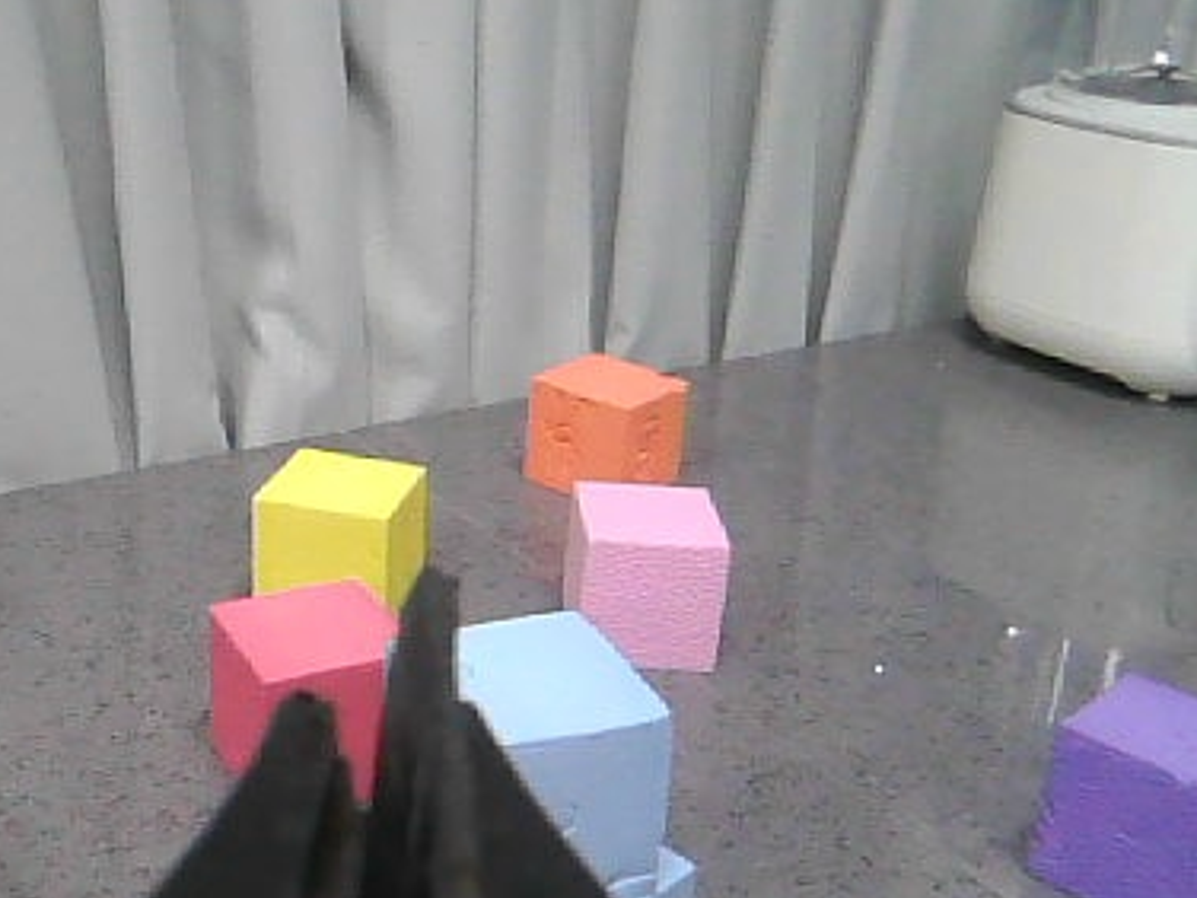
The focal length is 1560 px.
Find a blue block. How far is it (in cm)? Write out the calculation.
Location: (587, 730)
Edge pixels: (505, 621), (663, 837)
Span in pixels = √((663 - 505)² + (837 - 621)²) = 268 px
Physical span ≈ 7.4 cm
Distance from the camera = focal length · physical span / span in pixels = 1560 · 7.4 / 268 = 43.1 cm
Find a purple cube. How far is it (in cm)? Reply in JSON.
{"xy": [1166, 810], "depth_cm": 50.6}
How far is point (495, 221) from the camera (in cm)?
91.6
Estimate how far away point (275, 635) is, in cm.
56.4
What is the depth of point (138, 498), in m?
0.813
